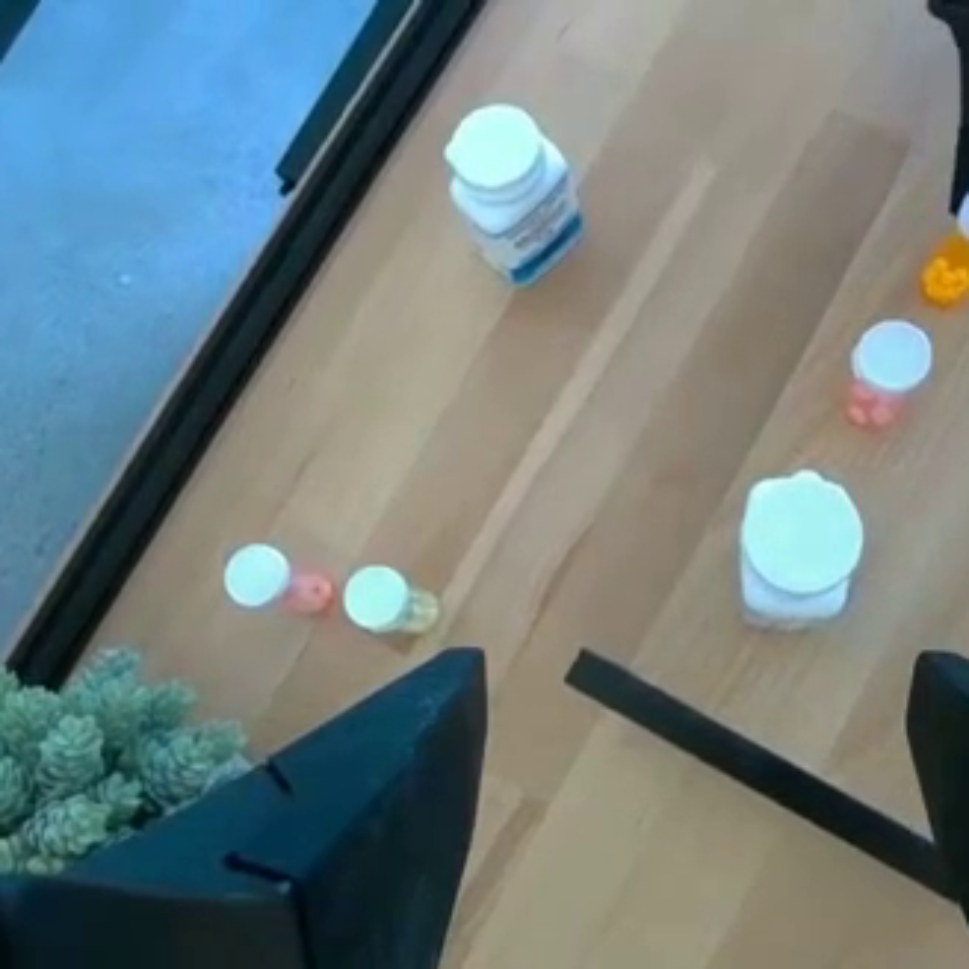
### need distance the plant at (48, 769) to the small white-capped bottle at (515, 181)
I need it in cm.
29.0

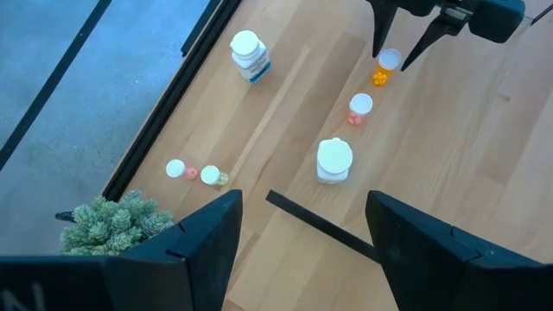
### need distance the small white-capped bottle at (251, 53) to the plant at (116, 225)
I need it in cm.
29.0

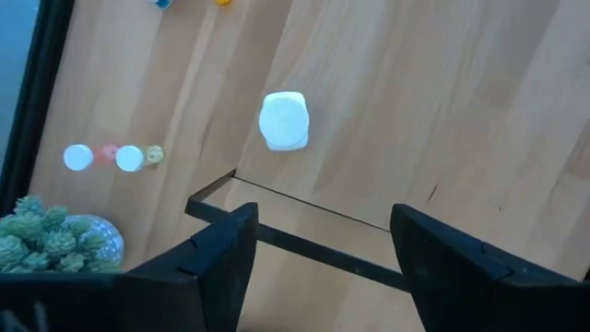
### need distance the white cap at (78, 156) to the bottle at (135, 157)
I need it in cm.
6.0

